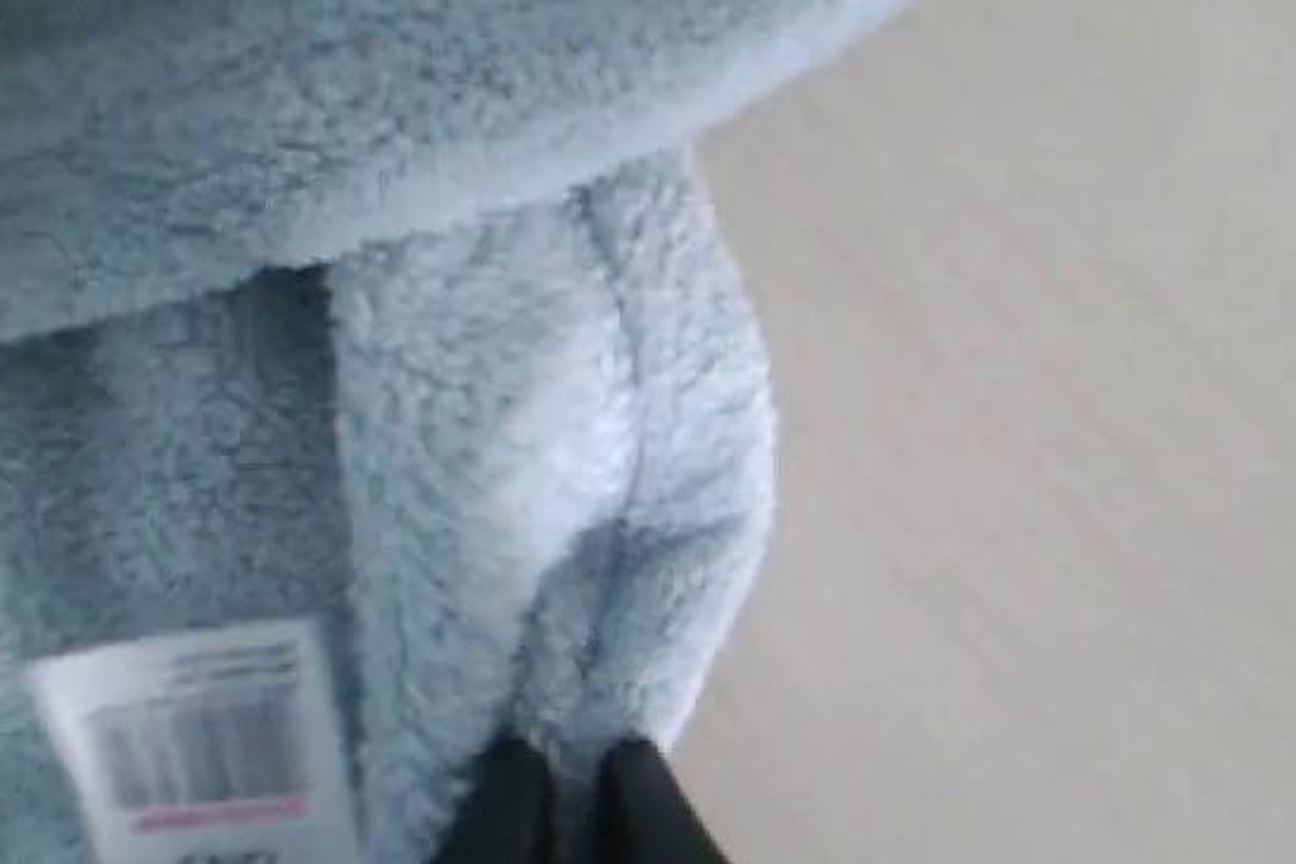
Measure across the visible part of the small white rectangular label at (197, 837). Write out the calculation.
Physical size: about 2.9 cm
Edge pixels: (96, 860), (353, 803)
Size in pixels = sqrt((353 - 96)^2 + (860 - 803)^2) = 263 px
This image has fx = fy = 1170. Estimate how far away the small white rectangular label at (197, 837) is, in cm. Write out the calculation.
Depth = focal length * physical size / size in pixels = 1170 * 2.9 / 263 = 12.9 cm
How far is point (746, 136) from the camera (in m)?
0.134
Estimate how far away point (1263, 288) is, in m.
0.127
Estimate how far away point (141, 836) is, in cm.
12.6
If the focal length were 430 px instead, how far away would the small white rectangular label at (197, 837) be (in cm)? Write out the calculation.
Depth = focal length * physical size / size in pixels = 430 * 2.9 / 263 = 4.7 cm
